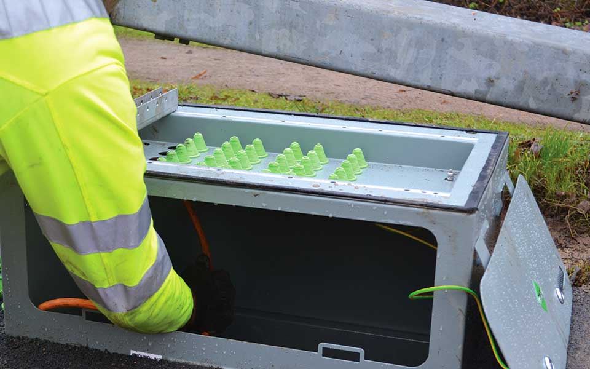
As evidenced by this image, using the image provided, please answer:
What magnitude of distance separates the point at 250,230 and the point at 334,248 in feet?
1.02

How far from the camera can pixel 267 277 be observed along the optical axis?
104 inches

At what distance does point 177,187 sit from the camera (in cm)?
189

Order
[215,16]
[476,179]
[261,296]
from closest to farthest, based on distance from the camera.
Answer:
[476,179] < [215,16] < [261,296]

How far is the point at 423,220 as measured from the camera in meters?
1.72

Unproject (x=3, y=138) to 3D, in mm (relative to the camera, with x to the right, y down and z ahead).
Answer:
(-595, -95, 1490)

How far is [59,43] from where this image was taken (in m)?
1.46

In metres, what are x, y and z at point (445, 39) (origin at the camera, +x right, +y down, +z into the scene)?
(0.45, -0.43, 2.17)

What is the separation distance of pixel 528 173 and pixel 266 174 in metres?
1.52

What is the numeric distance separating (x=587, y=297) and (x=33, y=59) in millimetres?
1993

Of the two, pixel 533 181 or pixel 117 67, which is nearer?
pixel 117 67

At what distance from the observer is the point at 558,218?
3004 millimetres

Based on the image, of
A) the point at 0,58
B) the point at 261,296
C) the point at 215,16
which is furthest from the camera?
the point at 261,296

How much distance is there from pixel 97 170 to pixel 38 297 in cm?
90

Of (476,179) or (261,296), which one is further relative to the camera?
(261,296)

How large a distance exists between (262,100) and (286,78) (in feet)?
2.49

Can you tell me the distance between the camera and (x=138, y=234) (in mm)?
1646

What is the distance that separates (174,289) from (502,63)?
1.18 meters

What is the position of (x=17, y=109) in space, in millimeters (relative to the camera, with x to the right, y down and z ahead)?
(-557, -150, 1464)

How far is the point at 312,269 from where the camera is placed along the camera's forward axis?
8.47 ft

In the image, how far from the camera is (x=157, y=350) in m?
2.04

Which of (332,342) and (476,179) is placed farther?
(332,342)

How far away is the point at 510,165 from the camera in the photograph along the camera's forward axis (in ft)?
10.2
